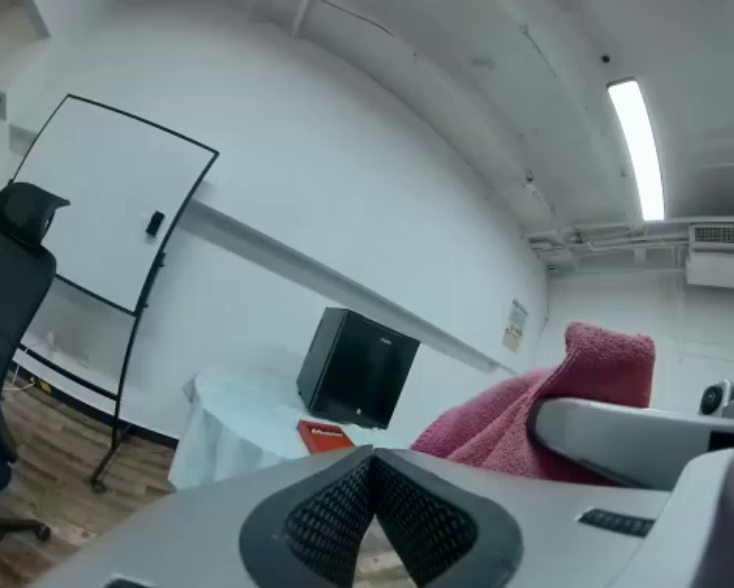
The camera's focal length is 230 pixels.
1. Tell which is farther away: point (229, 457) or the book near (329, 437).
The book near (329, 437)
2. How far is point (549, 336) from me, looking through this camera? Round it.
2.6 m
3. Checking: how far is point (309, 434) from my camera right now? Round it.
0.6 m
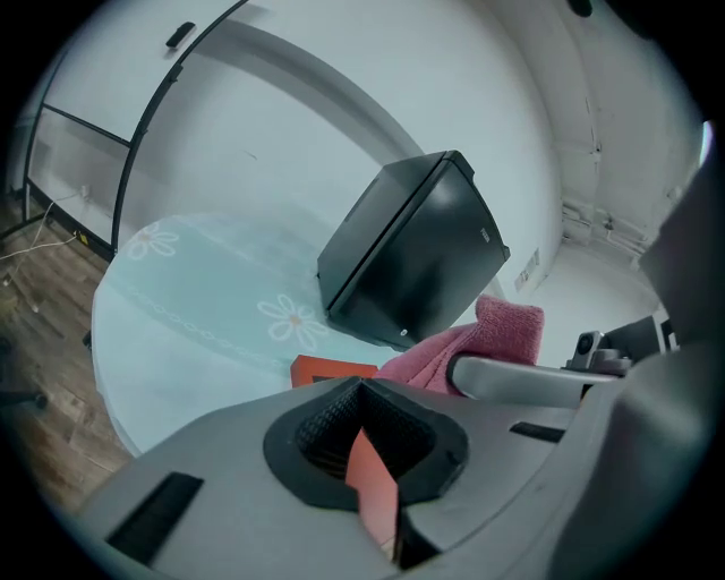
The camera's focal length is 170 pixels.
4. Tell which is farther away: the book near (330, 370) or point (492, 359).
The book near (330, 370)
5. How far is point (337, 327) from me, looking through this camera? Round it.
0.4 m
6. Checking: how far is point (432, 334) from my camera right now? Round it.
0.5 m
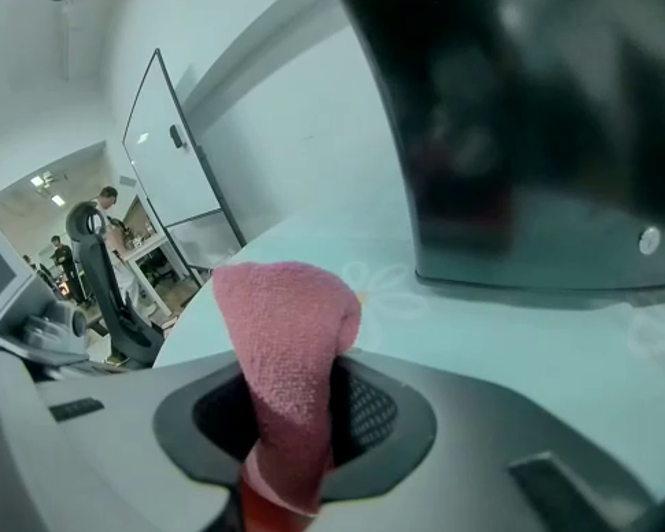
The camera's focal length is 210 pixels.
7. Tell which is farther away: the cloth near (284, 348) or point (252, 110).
Point (252, 110)
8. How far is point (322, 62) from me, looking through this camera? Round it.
0.5 m
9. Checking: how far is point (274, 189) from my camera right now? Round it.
1.0 m
